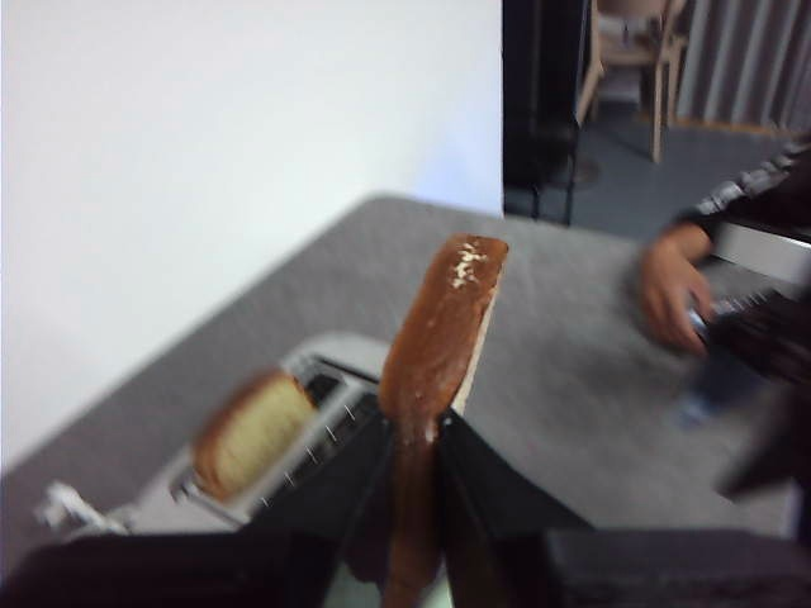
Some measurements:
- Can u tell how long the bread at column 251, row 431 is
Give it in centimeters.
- 10.2 centimeters, roughly.
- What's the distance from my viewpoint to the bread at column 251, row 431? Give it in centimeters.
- The bread at column 251, row 431 sits about 43.6 centimeters away.
